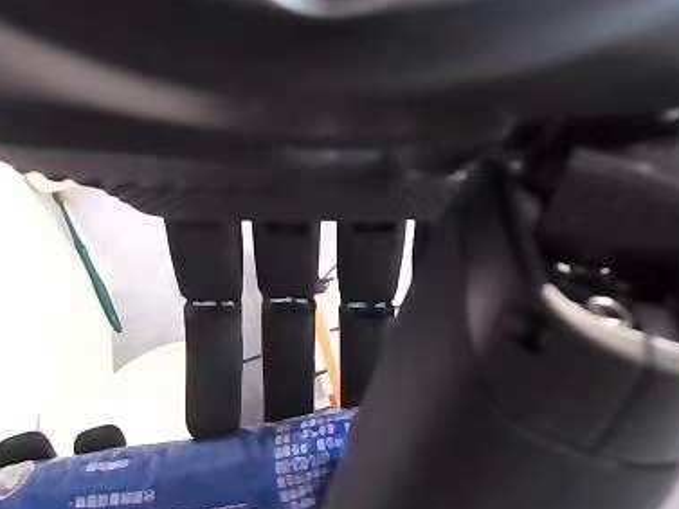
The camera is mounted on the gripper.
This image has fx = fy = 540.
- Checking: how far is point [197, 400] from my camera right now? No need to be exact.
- ~13cm
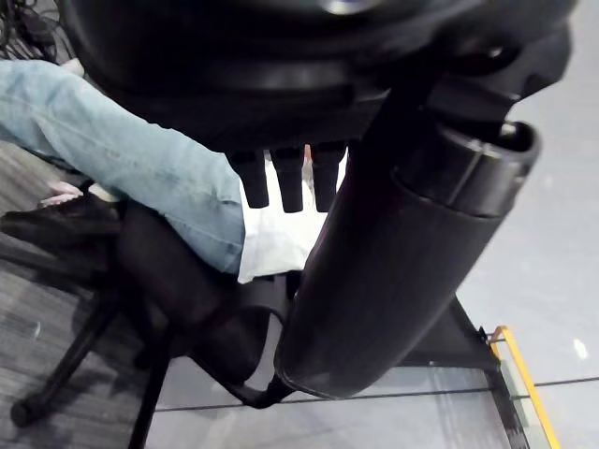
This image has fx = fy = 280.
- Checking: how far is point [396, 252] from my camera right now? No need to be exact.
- ~5cm
